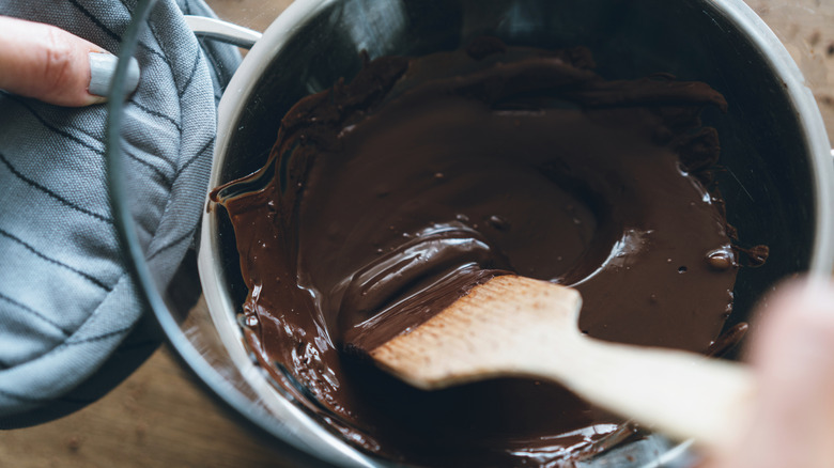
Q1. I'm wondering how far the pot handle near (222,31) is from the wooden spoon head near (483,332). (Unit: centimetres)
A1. Roughly 12.5 cm.

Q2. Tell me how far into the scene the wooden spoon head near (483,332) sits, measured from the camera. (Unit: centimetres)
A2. Estimated at 18.2 cm.

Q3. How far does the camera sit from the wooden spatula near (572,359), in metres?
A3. Roughly 0.171 m.

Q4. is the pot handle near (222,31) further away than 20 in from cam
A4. nope

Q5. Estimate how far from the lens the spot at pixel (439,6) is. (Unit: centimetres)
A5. Around 21.8 cm.

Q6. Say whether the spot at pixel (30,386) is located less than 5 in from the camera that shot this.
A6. nope

